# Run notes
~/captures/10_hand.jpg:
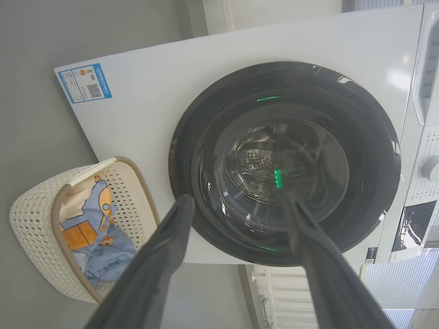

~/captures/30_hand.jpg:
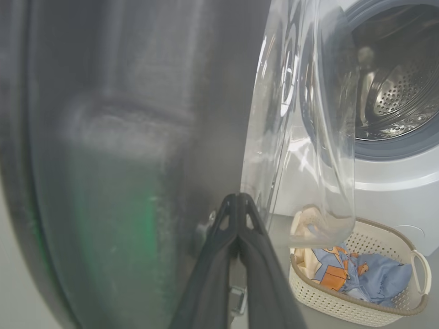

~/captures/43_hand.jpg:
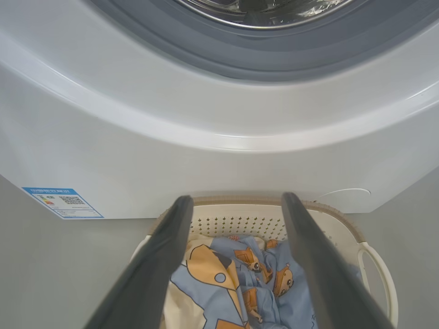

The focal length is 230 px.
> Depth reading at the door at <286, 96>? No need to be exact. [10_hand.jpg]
about 40 cm
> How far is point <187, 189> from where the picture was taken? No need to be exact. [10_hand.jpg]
about 53 cm
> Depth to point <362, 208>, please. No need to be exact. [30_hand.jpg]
about 56 cm
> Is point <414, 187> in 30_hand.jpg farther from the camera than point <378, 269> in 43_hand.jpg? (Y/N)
Y
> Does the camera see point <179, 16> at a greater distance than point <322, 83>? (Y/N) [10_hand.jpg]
Y
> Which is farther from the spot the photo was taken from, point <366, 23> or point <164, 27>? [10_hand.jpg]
point <164, 27>
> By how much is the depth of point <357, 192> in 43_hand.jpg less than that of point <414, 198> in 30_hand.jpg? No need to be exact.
14 cm
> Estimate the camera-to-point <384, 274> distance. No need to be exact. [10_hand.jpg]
about 153 cm
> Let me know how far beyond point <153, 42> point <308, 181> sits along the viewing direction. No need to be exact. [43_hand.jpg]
about 15 cm
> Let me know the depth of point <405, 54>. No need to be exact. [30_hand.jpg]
about 37 cm
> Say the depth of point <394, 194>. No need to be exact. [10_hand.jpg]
about 43 cm
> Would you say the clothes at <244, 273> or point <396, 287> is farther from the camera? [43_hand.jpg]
point <396, 287>
